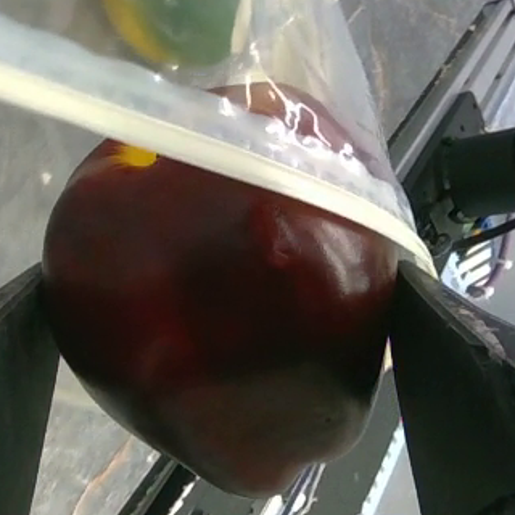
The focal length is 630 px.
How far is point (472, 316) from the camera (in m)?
0.10
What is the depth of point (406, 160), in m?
0.47
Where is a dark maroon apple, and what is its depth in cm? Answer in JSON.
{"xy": [218, 304], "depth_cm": 10.6}
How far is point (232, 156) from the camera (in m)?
0.11
